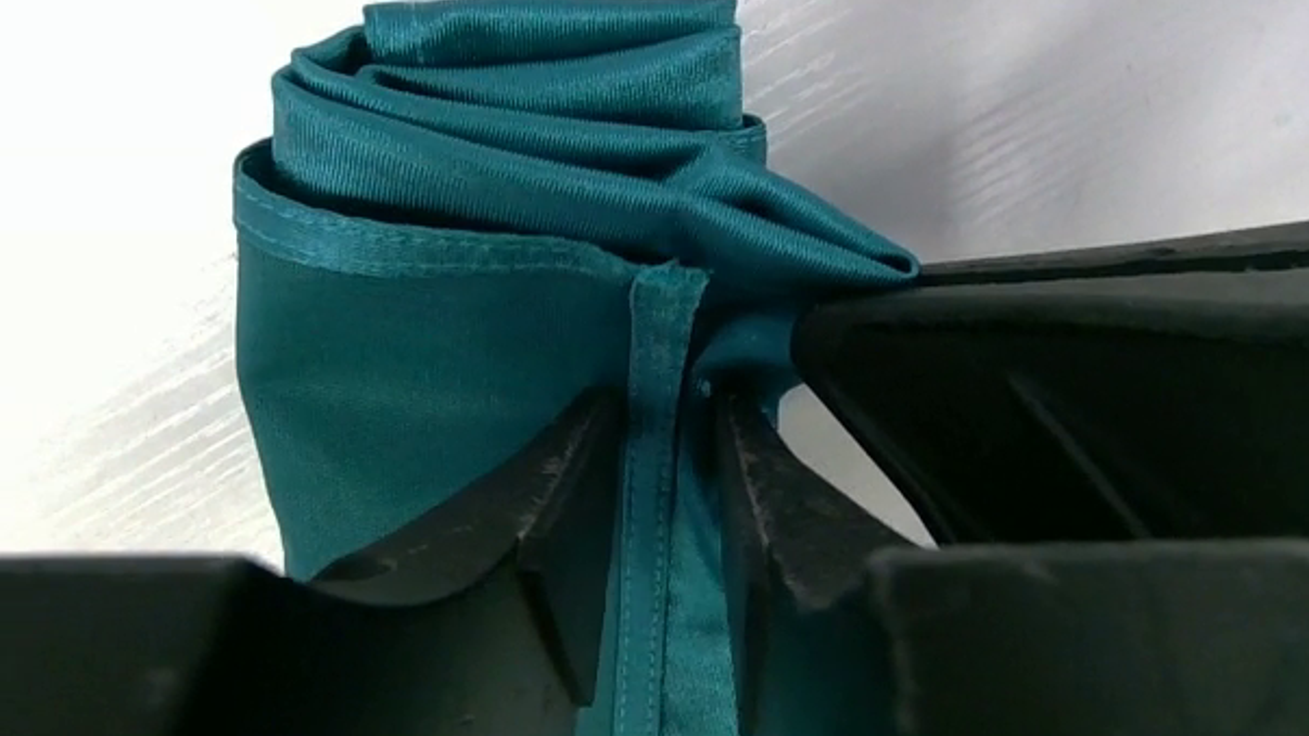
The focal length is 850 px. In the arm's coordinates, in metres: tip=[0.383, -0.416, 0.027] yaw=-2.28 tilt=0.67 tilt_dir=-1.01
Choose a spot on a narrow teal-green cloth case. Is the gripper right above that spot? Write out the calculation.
Narrow teal-green cloth case: pixel (511, 202)
Spot straight below the gripper: (665, 404)
Gap right in the picture ≈ -0.024 m
Gap up in the picture ≈ 0.039 m
Picture right, in the arm's axes = (cos(yaw), sin(yaw)) = (cos(-2.28), sin(-2.28)) = (-0.651, -0.759)
Picture up, in the arm's axes = (-sin(yaw), cos(yaw)) = (0.759, -0.651)
Move = gap right × picture right + gap up × picture up = -0.024 × (-0.651, -0.759) + 0.039 × (0.759, -0.651) = (0.045, -0.007) m
New position = tip + move = (0.383, -0.416) + (0.045, -0.007) = (0.428, -0.423) m
Length of the move = √(0.045² + (-0.007)²) = 0.046 m
Lined up (within 0.02 m)? 0.046 ≥ 0.02, so no
